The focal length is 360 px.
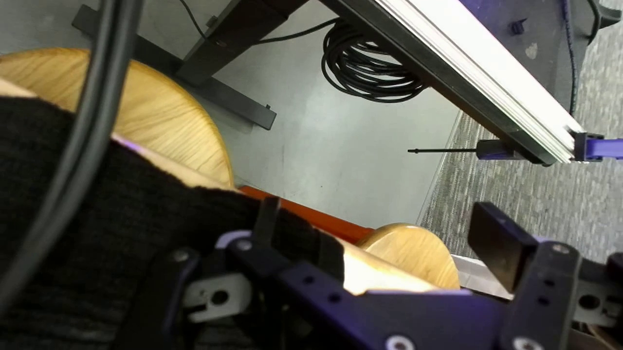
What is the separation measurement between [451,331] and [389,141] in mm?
1517

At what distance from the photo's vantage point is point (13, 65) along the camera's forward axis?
14.76 inches

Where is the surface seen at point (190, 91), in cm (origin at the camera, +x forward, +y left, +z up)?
(105.1, 35.8, 24.8)

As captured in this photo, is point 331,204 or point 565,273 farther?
point 331,204

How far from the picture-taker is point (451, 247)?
1929 mm

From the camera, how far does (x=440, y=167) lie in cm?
179.2

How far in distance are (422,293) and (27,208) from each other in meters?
0.125

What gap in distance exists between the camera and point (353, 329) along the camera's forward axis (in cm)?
7.2

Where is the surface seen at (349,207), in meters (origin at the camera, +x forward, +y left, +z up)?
(1.468, -0.155, -0.135)

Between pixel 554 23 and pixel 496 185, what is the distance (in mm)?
2013

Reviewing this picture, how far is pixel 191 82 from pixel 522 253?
1015mm

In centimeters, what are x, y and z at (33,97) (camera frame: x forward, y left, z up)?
(12.2, 9.5, 2.6)

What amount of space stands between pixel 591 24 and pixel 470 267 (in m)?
1.596

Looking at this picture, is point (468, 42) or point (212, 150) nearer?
point (468, 42)

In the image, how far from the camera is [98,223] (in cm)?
12.2

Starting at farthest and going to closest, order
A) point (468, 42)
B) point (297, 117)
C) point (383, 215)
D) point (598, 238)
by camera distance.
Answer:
1. point (598, 238)
2. point (383, 215)
3. point (297, 117)
4. point (468, 42)

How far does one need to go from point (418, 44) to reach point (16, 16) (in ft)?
3.591

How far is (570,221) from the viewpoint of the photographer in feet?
9.355

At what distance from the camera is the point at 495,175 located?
2132 millimetres

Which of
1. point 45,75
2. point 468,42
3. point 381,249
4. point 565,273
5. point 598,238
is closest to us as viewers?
point 565,273

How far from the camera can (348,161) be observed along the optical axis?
1450mm

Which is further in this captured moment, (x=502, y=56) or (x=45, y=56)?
(x=45, y=56)

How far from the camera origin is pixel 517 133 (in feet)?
1.162
